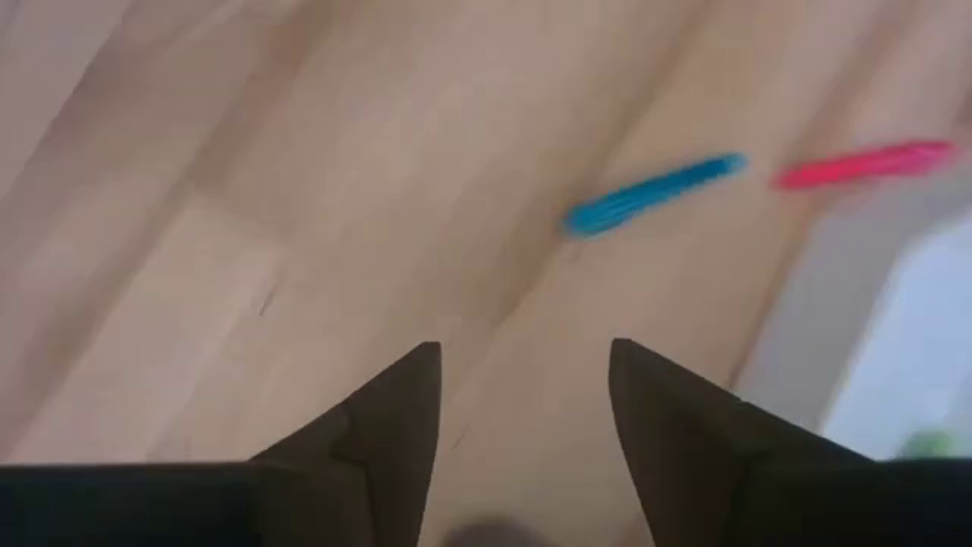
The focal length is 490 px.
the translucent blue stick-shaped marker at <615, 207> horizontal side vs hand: right
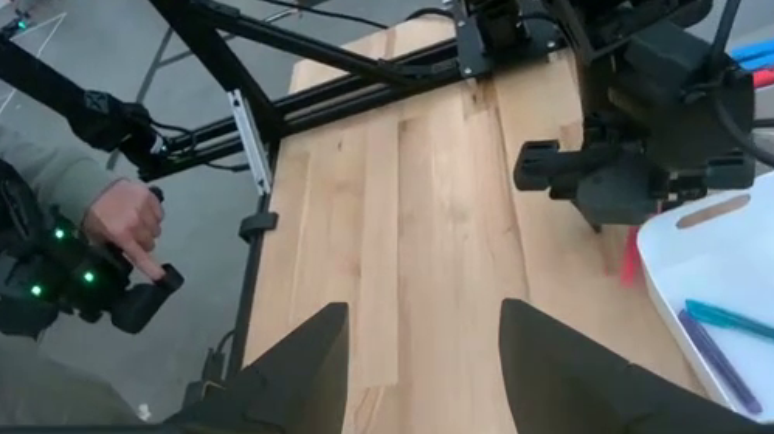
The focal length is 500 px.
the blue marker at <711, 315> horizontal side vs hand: right
